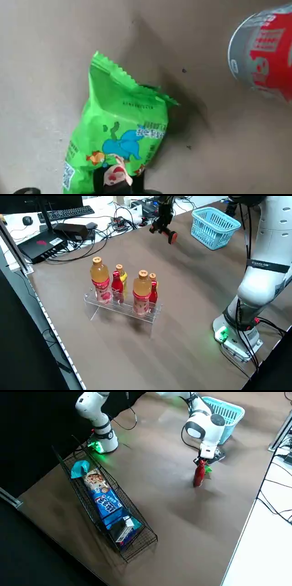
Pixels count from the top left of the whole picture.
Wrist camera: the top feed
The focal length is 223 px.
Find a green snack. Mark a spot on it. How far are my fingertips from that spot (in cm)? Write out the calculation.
Where the fingertips would meet: at (134, 178), depth ≈ 15.6 cm
Green snack: at (118, 133), depth ≈ 11.9 cm
Ahead = object depth - fingertip depth = 11.9 - 15.6 = -3.7 cm
Right of the fingertips ≈ -0.6 cm
Down from the fingertips ≈ -3.7 cm
Straight-line distance = sqrt(ahead^2 + right^2 + down^2) = sqrt((-3.7)^2 + (-0.6)^2 + (-3.7)^2) = 5.3 cm
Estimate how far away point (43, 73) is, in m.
0.154
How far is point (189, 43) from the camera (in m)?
0.145
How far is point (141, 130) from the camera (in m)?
0.122
